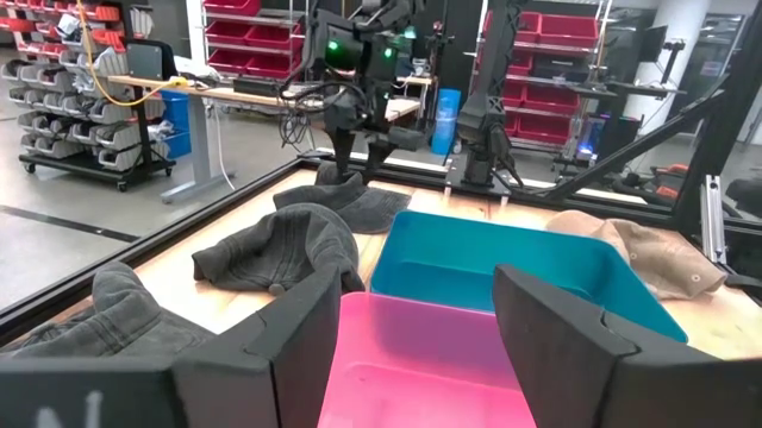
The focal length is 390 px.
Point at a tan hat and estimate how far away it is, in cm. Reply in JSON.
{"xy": [679, 272], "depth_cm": 49.0}
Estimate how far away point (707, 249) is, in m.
0.62
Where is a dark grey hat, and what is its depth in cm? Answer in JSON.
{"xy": [266, 257], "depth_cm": 43.7}
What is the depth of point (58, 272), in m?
1.87
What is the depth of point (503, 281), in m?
0.10
